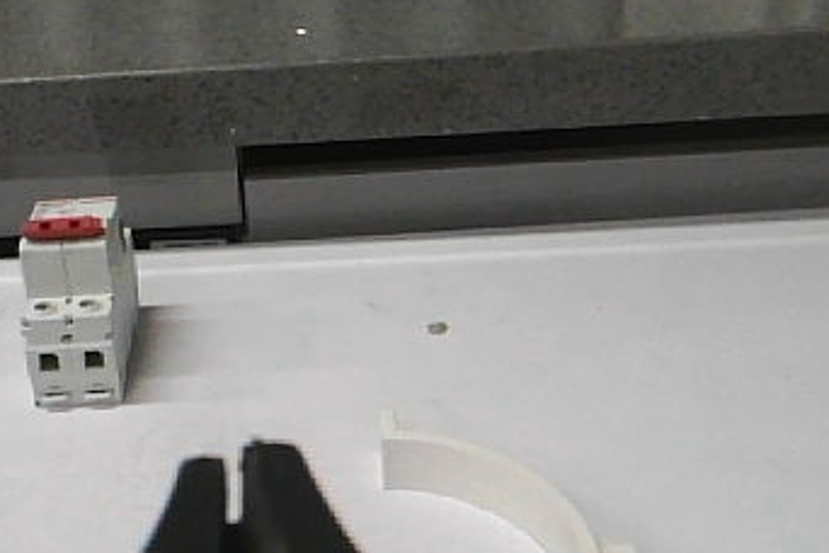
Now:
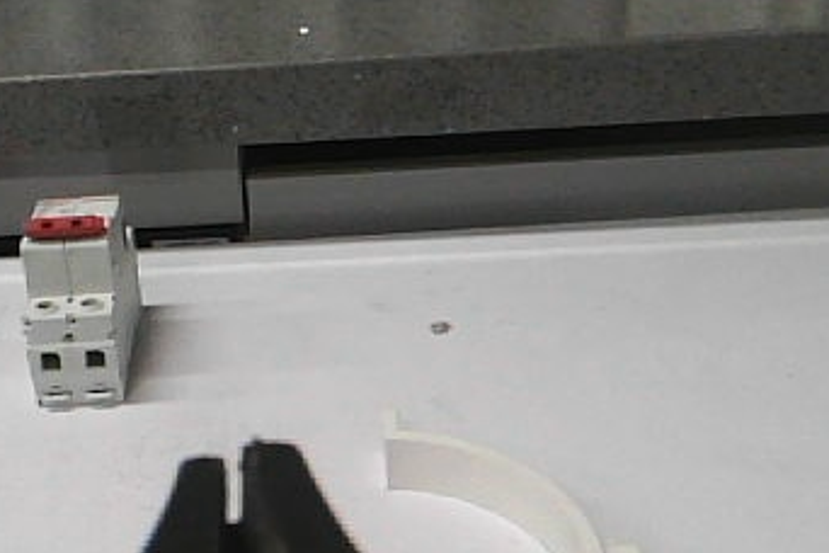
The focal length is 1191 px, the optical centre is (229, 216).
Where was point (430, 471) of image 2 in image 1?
[427, 471]
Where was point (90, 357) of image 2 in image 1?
[89, 358]
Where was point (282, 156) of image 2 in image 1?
[280, 157]
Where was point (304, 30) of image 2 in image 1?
[301, 31]
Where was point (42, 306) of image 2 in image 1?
[40, 307]
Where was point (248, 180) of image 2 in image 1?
[246, 181]
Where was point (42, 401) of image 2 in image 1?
[40, 401]
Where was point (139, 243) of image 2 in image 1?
[137, 244]
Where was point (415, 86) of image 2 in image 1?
[413, 87]
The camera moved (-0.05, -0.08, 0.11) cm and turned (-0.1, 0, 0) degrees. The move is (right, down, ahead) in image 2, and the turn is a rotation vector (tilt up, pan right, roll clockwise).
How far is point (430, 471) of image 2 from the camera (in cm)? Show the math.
Match in image 1: (427, 471)
Lens distortion: small
With the camera's turn undone = (427, 471) rotated by (0.1, 0, 0) degrees = (427, 469)
Parallax in x = 427 - 430 = -3 px, too small to triangulate
Depth by eye ≈ 41.0 cm
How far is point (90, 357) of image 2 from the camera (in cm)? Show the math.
Match in image 1: (89, 358)
Lens distortion: small
With the camera's turn undone = (89, 358) rotated by (0.1, 0, 0) degrees = (89, 356)
Parallax in x = 89 - 90 = -1 px, too small to triangulate
Depth by eye ≈ 46.7 cm
